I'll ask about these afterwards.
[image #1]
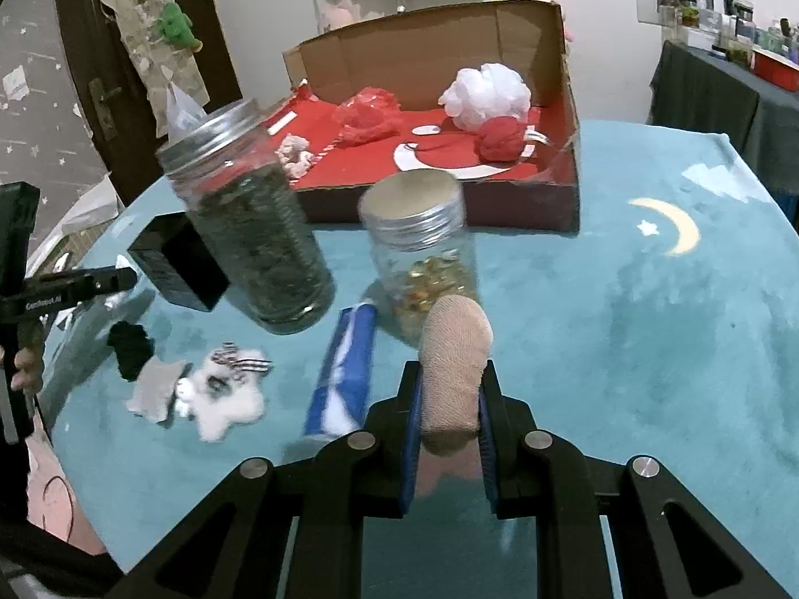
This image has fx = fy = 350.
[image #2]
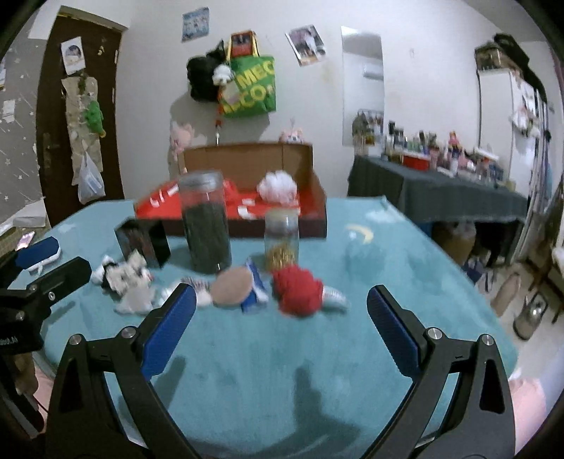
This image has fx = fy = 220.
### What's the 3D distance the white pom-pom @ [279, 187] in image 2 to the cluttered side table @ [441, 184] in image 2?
73.2 centimeters

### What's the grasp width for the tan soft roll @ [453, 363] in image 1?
1.8 centimeters

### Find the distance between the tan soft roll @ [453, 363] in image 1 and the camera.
10.1 centimeters

